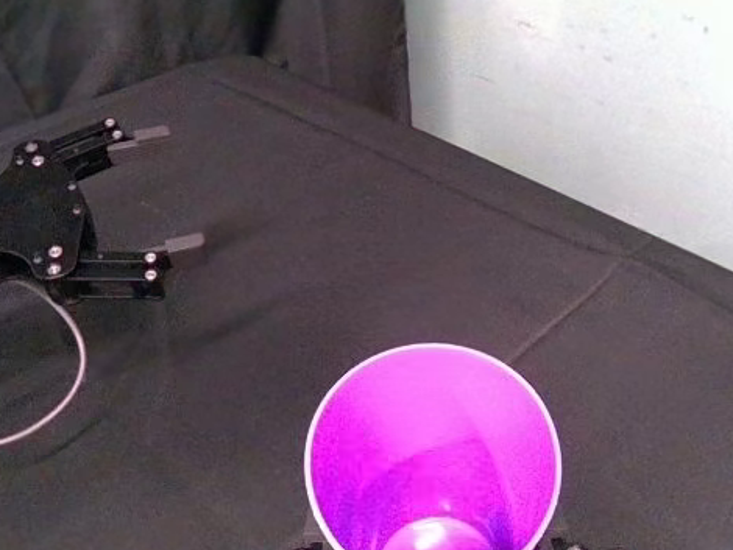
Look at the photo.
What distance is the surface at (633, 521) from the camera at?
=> 27.8 centimeters
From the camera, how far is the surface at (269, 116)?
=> 65.4 centimeters
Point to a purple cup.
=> (434, 466)
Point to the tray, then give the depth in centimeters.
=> can't see any tray
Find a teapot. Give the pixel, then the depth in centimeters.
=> not in this picture
